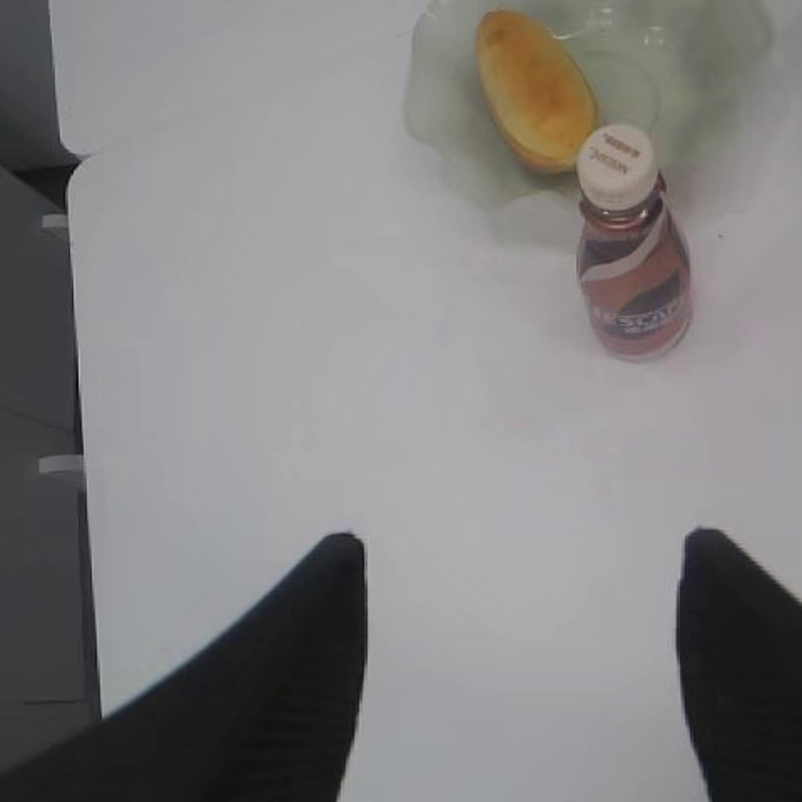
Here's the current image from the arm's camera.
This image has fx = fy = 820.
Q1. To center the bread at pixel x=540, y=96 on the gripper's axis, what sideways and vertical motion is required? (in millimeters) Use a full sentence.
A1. The alignment correction needed for the bread at pixel x=540, y=96 in the gripper's frame is 15 millimeters right and 51 millimeters up.

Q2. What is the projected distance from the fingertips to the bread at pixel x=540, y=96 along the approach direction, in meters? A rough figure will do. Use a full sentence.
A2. Along the gripper's pointing direction, the bread at pixel x=540, y=96 lies ahead of the fingertips by 0.40 meters.

